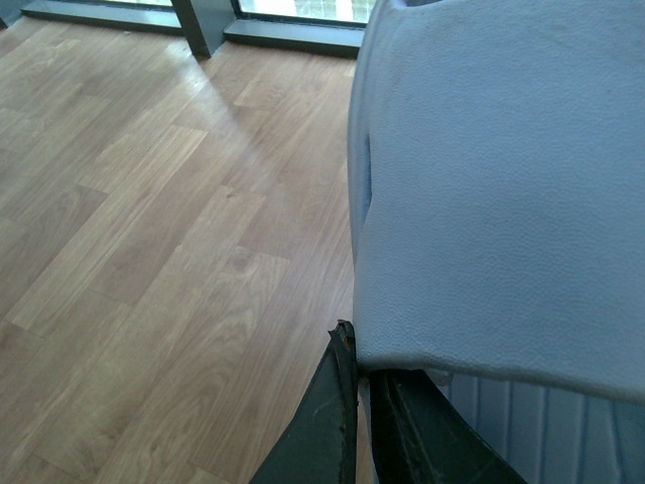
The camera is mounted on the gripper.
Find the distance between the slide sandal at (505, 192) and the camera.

71 mm from the camera.

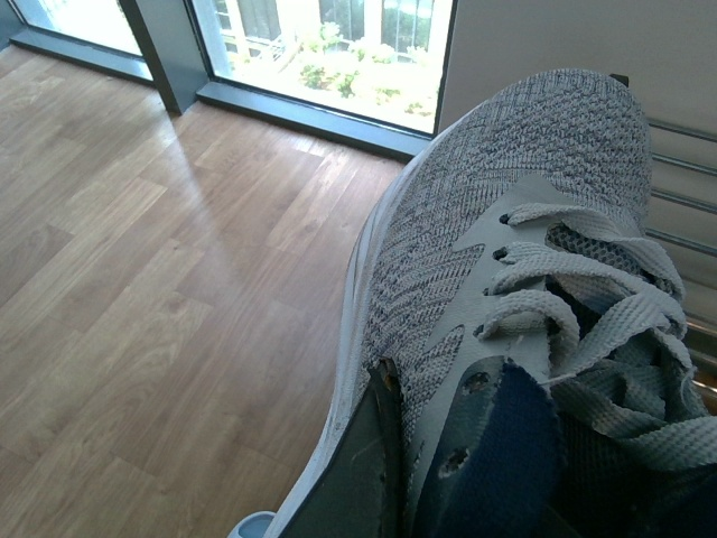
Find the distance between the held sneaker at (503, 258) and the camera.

93 mm from the camera.

